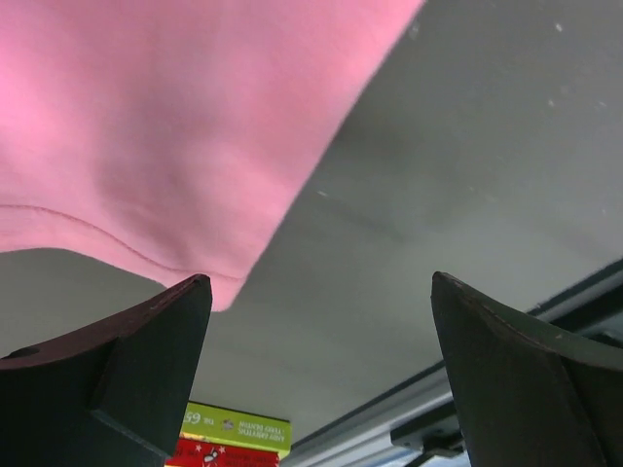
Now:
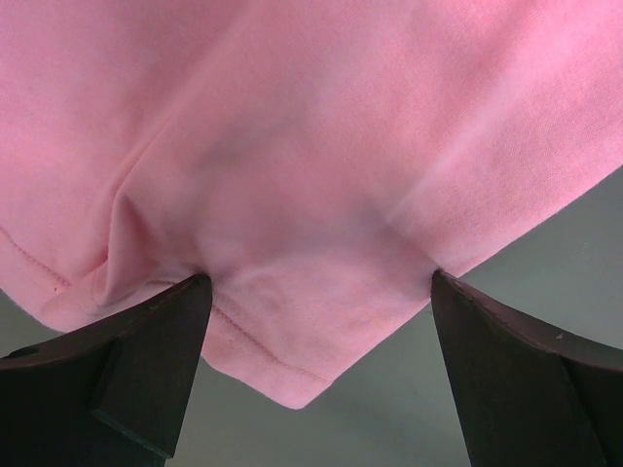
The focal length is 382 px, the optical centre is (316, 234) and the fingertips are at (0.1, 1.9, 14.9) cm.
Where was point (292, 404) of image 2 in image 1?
[221, 306]
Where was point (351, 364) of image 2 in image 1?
[257, 258]
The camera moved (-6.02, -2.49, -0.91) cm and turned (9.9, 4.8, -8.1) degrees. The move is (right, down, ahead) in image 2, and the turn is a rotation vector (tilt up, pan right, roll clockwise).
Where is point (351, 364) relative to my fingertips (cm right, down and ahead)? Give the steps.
Same point in image 1: (257, 258)
Lens distortion: small
Corrected for the turn = (257, 258) rotated by (-9.9, -4.8, 8.1) degrees = (214, 315)
Disparity in x = 214 - 351 = -137 px
Pixels from centre = 214 - 316 = -102 px
Depth = (focal length * move right - pixels from centre * move ahead) / disparity = (382 * (-6.02) - (-102) * (-0.91)) / (-137) = (-2299.64 - 92.82) / (-137) = -2392.46 / (-137) = 17.5 cm
Right of the camera = (x - centre x) * depth / focal length = (351 - 316) * 17.5 / 382 = 1.6 cm
Down from the camera = (y - centre y) * depth / focal length = (364 - 234) * 17.5 / 382 = 6.0 cm
Offset = (right, down, depth) - fingertips = (1.6, 6.0, 17.5) - (0.1, 1.9, 14.9) = (1.5, 4.1, 2.6) cm
Between the fingers? no
